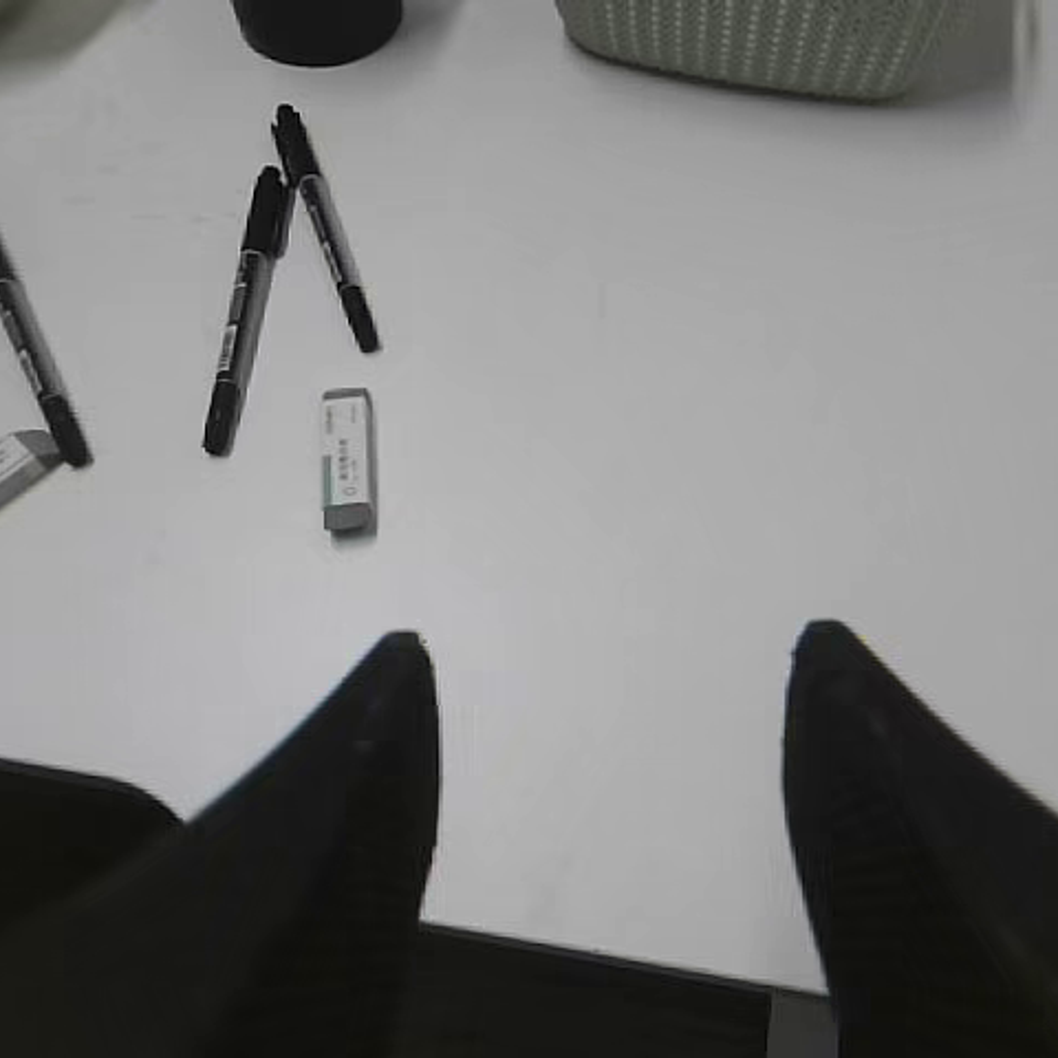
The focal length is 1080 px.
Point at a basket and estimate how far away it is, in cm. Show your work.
Location: (847, 49)
Edges: (585, 50), (933, 50)
Apparent span = 933 - 585 = 348 px
Physical span: about 14.9 cm
Distance from the camera = focal length * physical span / apparent span = 1080 * 14.9 / 348 = 46.2 cm
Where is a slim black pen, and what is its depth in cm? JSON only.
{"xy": [263, 241], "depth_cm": 41.6}
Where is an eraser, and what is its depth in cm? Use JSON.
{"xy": [347, 408], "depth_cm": 37.3}
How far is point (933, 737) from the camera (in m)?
0.093
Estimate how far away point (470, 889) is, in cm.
30.2
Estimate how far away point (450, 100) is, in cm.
47.0
